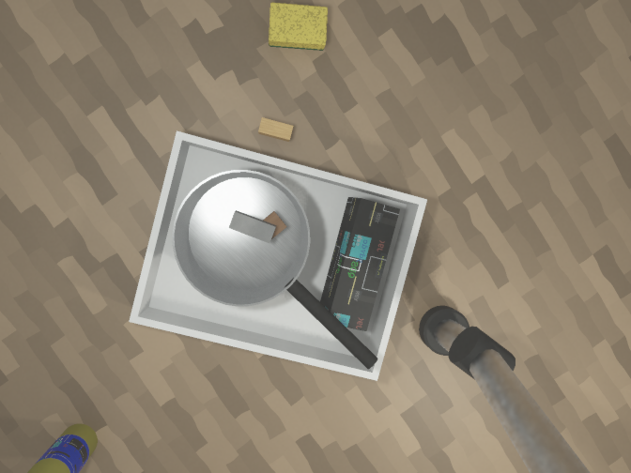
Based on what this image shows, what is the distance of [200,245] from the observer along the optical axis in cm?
84.0

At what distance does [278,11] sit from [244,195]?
11.67 inches

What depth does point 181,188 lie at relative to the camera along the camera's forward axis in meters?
0.835

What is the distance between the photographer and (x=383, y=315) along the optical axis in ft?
2.734

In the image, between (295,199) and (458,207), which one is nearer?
(295,199)

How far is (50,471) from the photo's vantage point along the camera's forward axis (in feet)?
2.322

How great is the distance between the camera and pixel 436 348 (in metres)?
0.860

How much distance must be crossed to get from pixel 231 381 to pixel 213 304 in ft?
0.452

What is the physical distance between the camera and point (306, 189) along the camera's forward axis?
85.4 centimetres

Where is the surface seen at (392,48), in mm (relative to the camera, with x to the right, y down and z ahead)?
(130, -316, 853)

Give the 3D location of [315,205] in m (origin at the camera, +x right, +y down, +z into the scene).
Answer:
(-0.001, -0.052, 0.857)

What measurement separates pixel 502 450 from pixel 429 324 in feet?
0.942

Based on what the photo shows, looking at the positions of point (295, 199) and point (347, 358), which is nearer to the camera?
point (295, 199)

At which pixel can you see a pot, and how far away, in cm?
(245, 258), 84.8 cm

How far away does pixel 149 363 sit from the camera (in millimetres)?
853

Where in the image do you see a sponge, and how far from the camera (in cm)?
(298, 26), 80.4 cm

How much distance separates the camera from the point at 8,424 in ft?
2.752

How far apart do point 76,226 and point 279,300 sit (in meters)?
0.356

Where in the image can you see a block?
(275, 129)

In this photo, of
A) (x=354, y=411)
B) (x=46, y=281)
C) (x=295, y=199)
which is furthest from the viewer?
(x=354, y=411)
